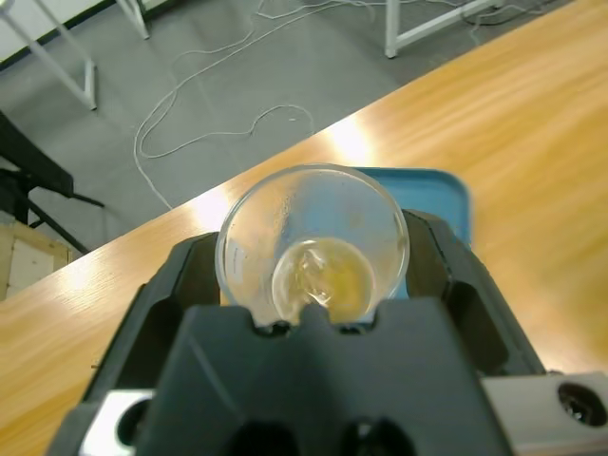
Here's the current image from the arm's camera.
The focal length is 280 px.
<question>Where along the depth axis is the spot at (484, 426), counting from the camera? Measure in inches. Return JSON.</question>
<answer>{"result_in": 1.5}</answer>
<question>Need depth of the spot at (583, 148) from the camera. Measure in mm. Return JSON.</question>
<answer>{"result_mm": 266}</answer>
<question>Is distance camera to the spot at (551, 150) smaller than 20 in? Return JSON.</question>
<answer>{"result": true}</answer>
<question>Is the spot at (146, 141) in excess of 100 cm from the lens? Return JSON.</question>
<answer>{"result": true}</answer>
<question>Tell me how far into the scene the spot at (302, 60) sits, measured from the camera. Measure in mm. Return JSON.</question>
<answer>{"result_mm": 1818}</answer>
